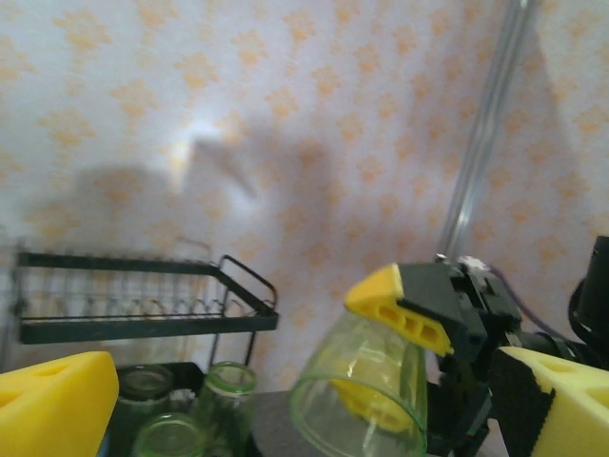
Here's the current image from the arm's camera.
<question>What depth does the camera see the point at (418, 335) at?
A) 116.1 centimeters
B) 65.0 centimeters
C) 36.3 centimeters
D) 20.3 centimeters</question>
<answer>D</answer>
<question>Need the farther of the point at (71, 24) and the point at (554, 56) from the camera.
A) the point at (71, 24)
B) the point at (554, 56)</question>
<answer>B</answer>
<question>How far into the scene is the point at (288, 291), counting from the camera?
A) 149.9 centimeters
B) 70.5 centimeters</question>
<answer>B</answer>
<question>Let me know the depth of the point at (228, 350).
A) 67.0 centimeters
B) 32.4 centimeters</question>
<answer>A</answer>
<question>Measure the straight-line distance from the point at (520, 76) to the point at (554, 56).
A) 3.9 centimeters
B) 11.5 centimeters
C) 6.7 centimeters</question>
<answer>C</answer>
